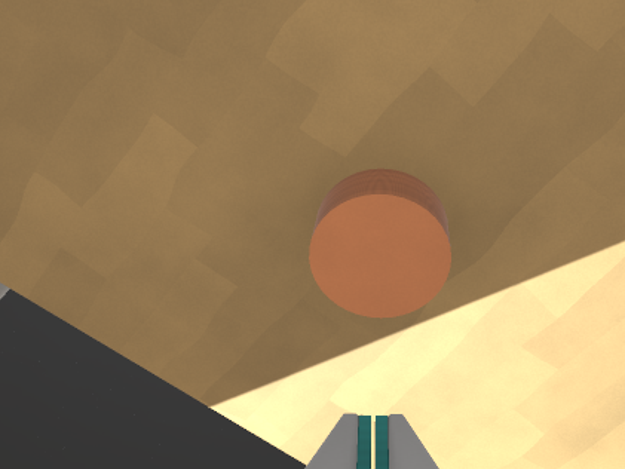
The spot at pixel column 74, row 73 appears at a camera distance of twenty-four centimetres.
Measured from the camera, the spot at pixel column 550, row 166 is twenty-four centimetres away.
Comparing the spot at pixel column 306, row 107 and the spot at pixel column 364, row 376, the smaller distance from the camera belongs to the spot at pixel column 306, row 107.
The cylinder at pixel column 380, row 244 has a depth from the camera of twenty-three centimetres.
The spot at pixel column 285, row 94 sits twenty-three centimetres from the camera.
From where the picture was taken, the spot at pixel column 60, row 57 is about twenty-four centimetres away.
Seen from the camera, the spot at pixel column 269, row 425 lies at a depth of thirty centimetres.
